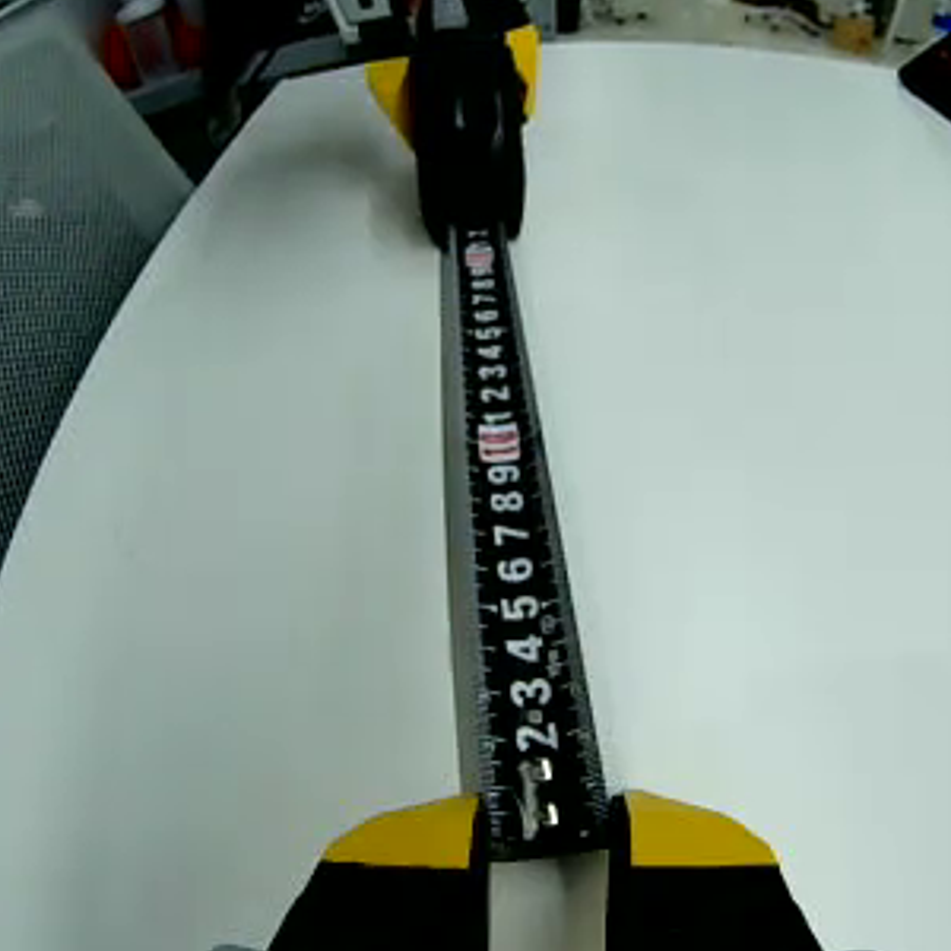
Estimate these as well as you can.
1. What's the tape measure's width? I need it in inches. Reply in plain English.
About 1.0 in, judging by the image.
2. From the camera, how far is the tape measure? I need it in inches. Reply in plain English.
The tape measure sits about 4.6 in away.
